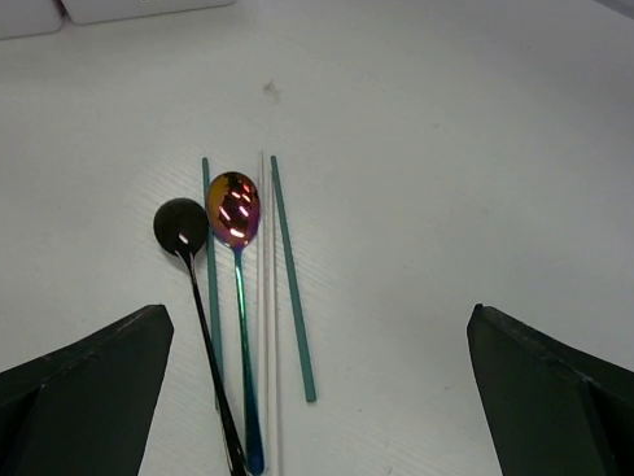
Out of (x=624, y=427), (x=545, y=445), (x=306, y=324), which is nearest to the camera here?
(x=624, y=427)

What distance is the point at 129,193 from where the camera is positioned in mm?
383

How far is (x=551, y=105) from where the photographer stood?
17.51 inches

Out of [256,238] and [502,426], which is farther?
[256,238]

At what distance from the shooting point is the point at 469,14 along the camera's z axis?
47.4 cm

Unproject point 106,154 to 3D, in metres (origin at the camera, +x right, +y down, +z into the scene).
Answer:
(-0.162, -0.064, 0.393)

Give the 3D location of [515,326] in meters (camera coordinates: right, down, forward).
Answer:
(0.046, 0.021, 0.119)

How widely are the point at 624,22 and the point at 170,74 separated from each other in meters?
0.425

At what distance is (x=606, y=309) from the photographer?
0.382m

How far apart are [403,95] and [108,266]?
0.897 ft

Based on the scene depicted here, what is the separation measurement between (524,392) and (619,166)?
1.298 feet

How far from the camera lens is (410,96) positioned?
43.5 centimetres

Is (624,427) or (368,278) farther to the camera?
(368,278)

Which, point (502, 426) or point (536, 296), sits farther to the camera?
point (536, 296)

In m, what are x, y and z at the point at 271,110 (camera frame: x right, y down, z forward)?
(-0.037, -0.104, 0.419)

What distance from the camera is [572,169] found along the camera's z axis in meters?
0.423

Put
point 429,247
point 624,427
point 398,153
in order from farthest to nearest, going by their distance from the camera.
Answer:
1. point 398,153
2. point 429,247
3. point 624,427

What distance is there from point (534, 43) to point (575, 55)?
38 millimetres

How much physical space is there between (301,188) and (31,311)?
21.0cm

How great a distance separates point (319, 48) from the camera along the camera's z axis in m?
0.445

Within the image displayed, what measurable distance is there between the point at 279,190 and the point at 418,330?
0.147 m

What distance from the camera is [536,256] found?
15.47 inches

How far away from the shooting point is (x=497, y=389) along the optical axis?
12.3 cm
